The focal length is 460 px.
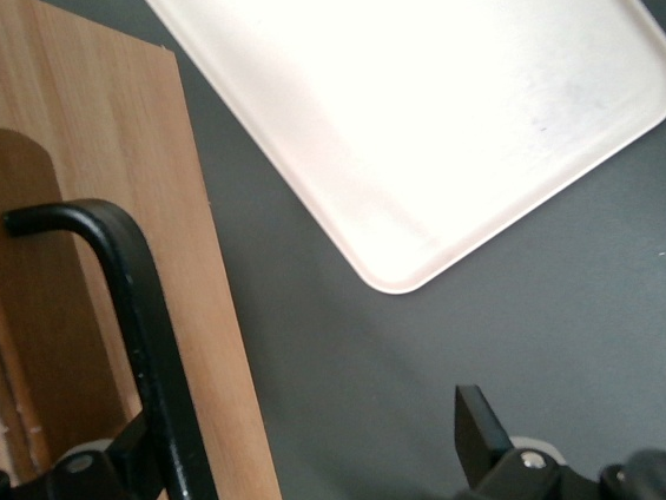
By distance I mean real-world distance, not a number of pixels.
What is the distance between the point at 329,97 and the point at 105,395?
0.927 ft

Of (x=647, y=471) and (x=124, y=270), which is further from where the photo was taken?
(x=124, y=270)

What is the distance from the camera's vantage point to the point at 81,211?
4.66 inches

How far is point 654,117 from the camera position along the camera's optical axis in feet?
1.016

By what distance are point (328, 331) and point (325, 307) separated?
0.077ft

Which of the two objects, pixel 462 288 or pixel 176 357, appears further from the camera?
pixel 462 288

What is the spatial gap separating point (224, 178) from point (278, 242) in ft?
0.242

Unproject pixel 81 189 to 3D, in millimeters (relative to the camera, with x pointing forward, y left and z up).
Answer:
(154, 84, 20)

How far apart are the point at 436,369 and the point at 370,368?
5.8cm

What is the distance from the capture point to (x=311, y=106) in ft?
1.204

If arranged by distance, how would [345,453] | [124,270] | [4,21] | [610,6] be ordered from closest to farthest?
[124,270] → [4,21] → [610,6] → [345,453]

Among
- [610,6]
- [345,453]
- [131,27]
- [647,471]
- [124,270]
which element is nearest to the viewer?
[647,471]

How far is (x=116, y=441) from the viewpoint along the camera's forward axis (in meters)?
0.113

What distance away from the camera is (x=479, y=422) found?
0.113 metres

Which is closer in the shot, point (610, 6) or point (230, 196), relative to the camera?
point (610, 6)

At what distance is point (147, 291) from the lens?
0.393 ft

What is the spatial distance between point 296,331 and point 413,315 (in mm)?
108

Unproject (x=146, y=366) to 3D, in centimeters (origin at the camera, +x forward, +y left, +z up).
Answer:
(11.5, 4.6, -2.9)

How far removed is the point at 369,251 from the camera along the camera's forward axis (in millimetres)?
383

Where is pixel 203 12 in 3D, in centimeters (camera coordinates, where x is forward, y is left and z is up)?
(37.1, 10.7, 19.6)

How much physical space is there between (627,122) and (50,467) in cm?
37.7

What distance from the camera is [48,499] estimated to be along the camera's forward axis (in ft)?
0.316

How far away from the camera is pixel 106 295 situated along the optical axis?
156mm
